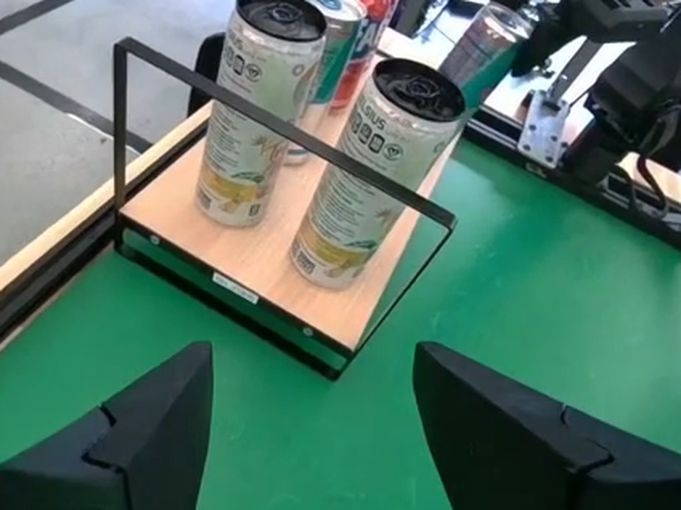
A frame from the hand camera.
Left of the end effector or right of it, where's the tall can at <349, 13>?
right
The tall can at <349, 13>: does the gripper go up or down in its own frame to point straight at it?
up
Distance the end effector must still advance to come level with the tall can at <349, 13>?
32.3cm
